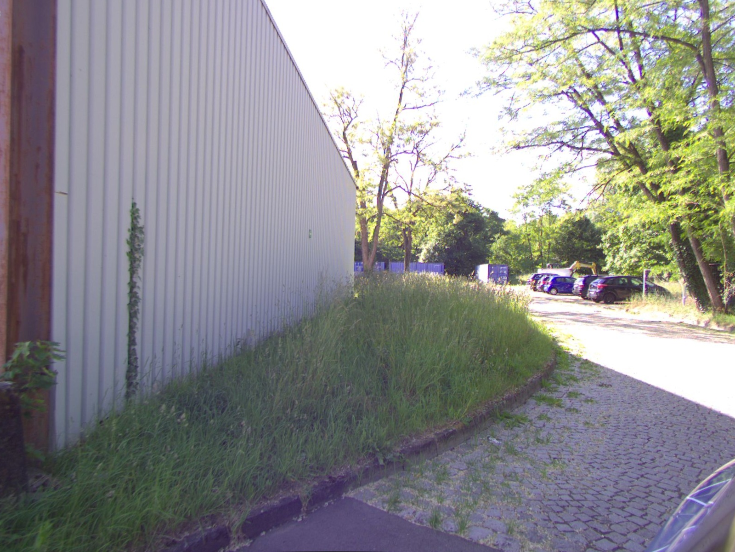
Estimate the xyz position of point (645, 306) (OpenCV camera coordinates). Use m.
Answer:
(12.90, 1.35, 22.31)

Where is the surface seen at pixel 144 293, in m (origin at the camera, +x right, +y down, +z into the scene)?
(-2.05, 0.16, 4.05)

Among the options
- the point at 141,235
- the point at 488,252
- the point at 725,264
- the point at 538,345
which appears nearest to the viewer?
the point at 141,235

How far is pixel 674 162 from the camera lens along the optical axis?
1706 cm

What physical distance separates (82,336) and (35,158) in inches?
49.0

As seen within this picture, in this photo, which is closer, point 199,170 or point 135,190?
point 135,190

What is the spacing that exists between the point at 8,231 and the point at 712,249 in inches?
779

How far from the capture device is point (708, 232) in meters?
19.5

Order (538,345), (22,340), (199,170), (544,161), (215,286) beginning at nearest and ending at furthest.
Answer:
(22,340)
(199,170)
(215,286)
(538,345)
(544,161)

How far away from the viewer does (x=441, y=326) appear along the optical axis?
21.5 ft

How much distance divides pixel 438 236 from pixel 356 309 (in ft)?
230

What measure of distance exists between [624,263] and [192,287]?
54.9 metres

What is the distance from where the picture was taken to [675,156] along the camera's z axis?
55.6 ft

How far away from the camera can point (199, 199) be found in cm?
496

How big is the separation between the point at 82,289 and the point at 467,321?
5.23 metres

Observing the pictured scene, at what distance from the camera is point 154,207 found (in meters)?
4.12

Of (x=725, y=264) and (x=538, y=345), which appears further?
(x=725, y=264)

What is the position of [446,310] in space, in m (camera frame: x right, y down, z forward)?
(1.24, 0.53, 7.38)

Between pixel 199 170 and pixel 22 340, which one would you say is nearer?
pixel 22 340

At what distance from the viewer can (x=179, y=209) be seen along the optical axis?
15.1 feet

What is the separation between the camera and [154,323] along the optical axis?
4203 millimetres

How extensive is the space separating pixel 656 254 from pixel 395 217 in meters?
30.4

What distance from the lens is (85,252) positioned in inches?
130
